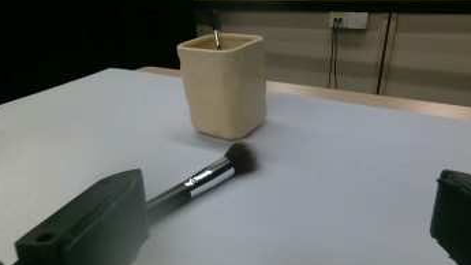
Tell me how far into the scene the black makeup brush @ (236, 163) sits, measured from the camera. Measure in inches. Format: JSON
Answer: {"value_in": 11.6}
Any idea how wide the cream square cup @ (223, 73) is? Measure in inches. Format: JSON
Answer: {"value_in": 3.8}
If I drew a straight line from the black makeup brush @ (236, 163) to the cream square cup @ (223, 73), how long would it be? Measure in inches. Format: JSON
Answer: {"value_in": 3.8}
